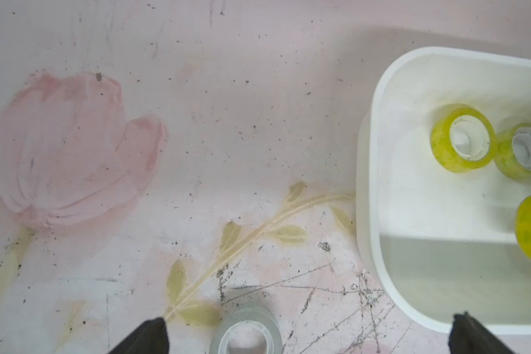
Where does the grey roll at (245, 350) sit laterally compared with the fingertips? -> From here, 44 mm left.
How much does the wrist need to advance for the fingertips to be even with the grey roll at (245, 350)? -> Something like 70 mm.
Check the wrist cam and decide if the hand goes up or down to aim at the grey roll at (245, 350). -> Move down in the image.
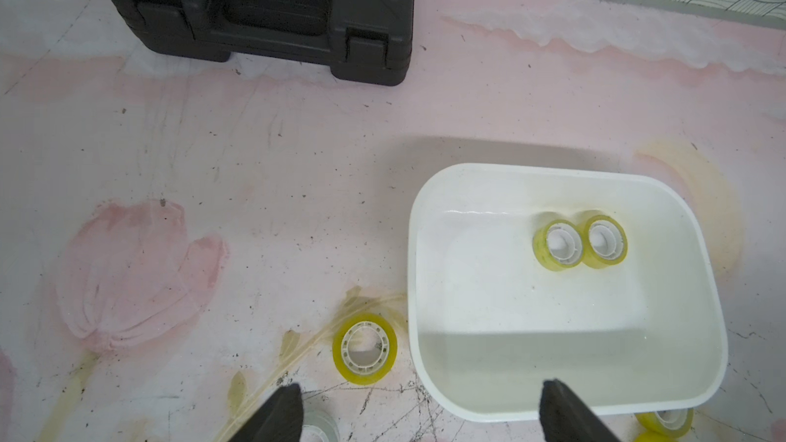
Where does the black case at (261, 6) sit laterally compared with the fingertips? -> From here, 137 mm left.
How much does the wrist need to advance for the fingertips to be even with the black case at (261, 6)? -> Something like 266 mm.
Check the wrist cam and decide if the hand goes up or down to aim at the black case at (261, 6). -> Move up in the image.
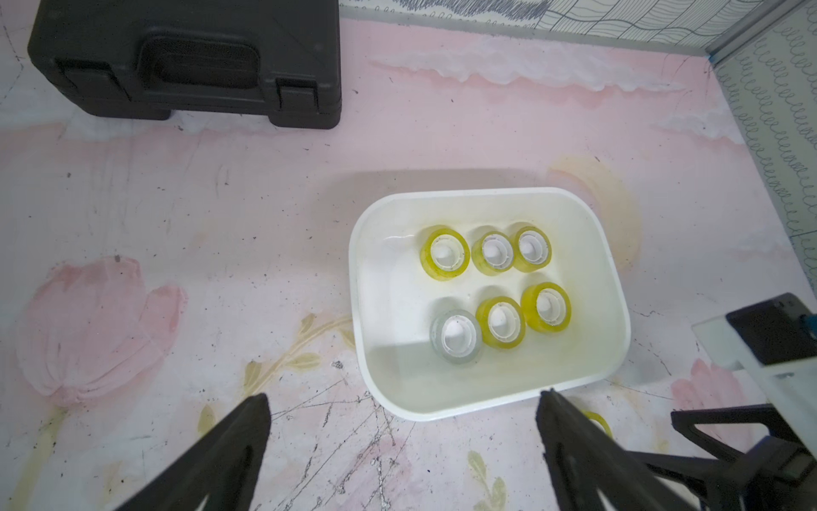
Where does the shut black hard-shell case at (185, 62) sit laterally compared with the fingertips? -> From here, 196 mm left.
How much does the wrist need to advance for the fingertips to be even with the shut black hard-shell case at (185, 62)? -> Something like 239 mm.
Check the wrist cam and decide if the hand goes up or down to aim at the shut black hard-shell case at (185, 62). -> Move up in the image.
